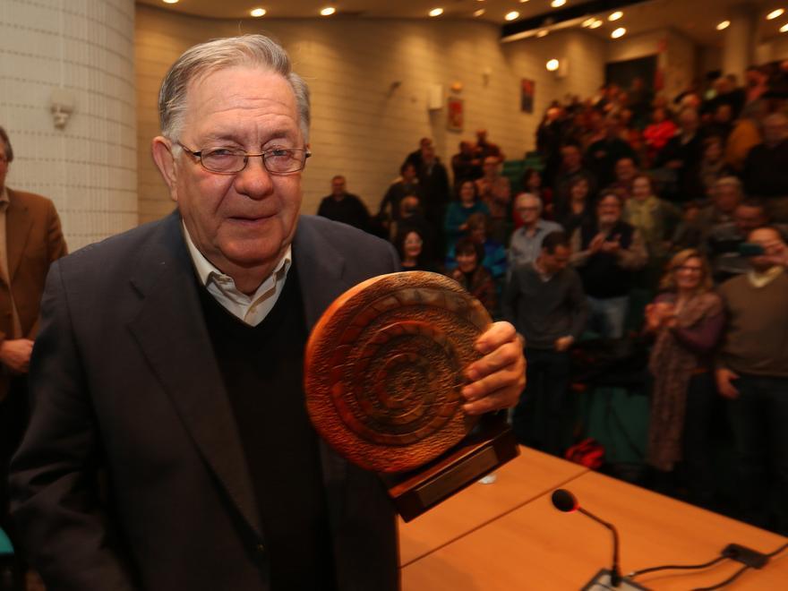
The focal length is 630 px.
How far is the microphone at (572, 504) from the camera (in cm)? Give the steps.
Edge pixels: (556, 489), (622, 579)
Real size across the line of sight: about 23.5 cm
Size in pixels = sqrt((622 - 556)^2 + (579 - 489)^2) = 112 px
Depth = focal length * real size / size in pixels = 630 * 23.5 / 112 = 132.2 cm
